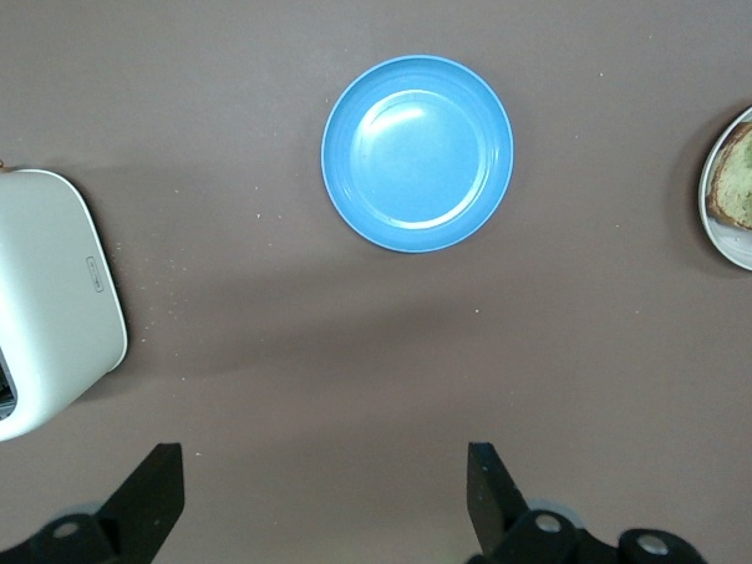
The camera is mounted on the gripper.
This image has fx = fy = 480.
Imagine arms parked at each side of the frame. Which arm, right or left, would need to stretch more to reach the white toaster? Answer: right
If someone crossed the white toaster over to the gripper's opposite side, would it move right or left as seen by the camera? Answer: right
